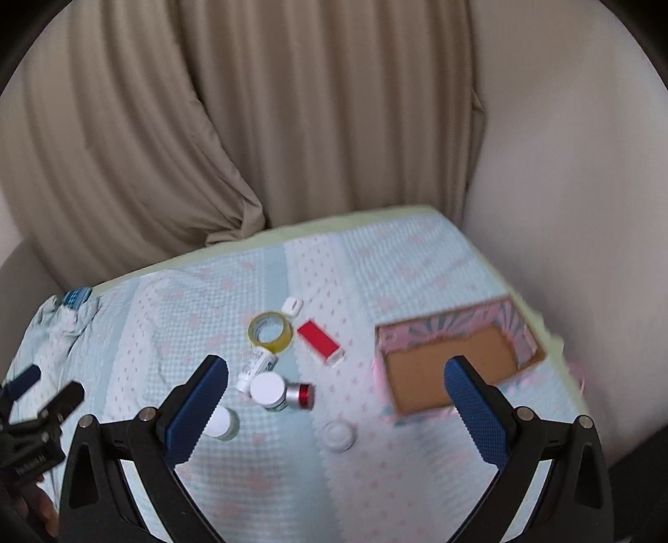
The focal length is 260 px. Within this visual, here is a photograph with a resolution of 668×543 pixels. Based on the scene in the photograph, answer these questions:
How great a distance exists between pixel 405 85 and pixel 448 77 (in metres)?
0.169

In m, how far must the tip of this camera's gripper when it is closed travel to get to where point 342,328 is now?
0.420

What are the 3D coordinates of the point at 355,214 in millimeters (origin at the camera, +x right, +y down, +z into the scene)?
(76, -246, 883)

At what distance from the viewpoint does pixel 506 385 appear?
0.384 meters

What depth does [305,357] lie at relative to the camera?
50.2 centimetres

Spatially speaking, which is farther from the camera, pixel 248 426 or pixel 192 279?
pixel 192 279

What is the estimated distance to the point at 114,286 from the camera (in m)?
0.716

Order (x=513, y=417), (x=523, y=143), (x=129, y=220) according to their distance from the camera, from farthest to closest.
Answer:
(x=129, y=220)
(x=523, y=143)
(x=513, y=417)

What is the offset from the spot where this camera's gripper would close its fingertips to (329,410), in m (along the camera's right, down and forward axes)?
(-0.008, 0.192, 0.290)

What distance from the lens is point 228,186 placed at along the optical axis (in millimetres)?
737

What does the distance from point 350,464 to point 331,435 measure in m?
0.062

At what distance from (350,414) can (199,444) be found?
0.298m

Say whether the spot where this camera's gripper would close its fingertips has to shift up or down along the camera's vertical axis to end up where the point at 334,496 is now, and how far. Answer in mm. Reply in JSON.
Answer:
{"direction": "down", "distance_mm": 303}

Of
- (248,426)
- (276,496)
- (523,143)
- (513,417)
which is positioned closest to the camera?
(513,417)

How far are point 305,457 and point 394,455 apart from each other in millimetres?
149

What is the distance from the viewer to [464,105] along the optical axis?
0.646 meters

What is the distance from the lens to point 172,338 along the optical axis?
545 mm

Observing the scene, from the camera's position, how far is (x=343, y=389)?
44.7 centimetres

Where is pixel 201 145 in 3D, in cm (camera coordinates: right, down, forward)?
(-39.4, -41.0, 61.0)

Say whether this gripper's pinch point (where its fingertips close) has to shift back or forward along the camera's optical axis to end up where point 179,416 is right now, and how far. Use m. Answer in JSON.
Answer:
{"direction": "back", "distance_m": 0.064}

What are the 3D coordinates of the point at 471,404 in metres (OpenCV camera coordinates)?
(0.054, 0.047, 0.082)

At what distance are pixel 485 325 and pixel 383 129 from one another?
2.258 ft

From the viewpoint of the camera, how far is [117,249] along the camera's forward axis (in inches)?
29.48

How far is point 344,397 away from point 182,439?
410 millimetres

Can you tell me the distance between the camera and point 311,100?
2.122 feet

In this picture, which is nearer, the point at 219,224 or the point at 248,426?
the point at 248,426
